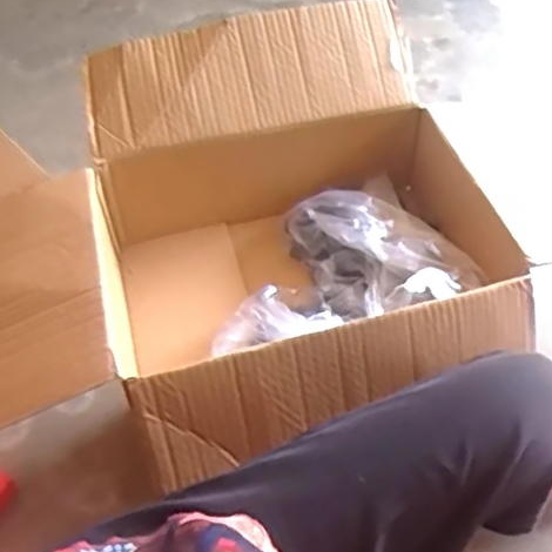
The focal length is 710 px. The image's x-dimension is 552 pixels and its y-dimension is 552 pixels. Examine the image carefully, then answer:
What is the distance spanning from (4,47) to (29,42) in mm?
52

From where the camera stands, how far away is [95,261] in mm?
691

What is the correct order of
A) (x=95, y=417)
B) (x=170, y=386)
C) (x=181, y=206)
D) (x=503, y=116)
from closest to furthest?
(x=170, y=386)
(x=181, y=206)
(x=95, y=417)
(x=503, y=116)

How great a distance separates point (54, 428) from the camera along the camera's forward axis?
95.9 centimetres

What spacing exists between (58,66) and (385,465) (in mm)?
1217

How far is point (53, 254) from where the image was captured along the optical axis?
2.338 feet

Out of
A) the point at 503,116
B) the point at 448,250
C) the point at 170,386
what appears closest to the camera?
the point at 170,386

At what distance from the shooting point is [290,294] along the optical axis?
794 millimetres

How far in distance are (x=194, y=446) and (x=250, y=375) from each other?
85mm

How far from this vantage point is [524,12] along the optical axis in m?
1.497

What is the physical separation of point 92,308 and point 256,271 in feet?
0.795

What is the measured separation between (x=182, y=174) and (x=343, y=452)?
433 millimetres

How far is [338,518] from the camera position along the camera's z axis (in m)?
0.463

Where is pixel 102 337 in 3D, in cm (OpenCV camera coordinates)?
(-14.7, 5.1, 63.1)

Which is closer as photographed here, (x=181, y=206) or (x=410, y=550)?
(x=410, y=550)

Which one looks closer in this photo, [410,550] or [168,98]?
[410,550]

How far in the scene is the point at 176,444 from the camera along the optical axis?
25.50 inches

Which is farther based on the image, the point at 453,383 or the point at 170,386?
the point at 170,386

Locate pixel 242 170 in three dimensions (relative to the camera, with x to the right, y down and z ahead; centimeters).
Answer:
(-3.8, -12.5, 83.6)

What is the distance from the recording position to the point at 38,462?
3.121 ft

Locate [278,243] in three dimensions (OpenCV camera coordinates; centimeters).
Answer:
(0.5, -4.1, 86.7)

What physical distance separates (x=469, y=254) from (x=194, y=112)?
344 millimetres

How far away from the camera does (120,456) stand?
0.954 meters
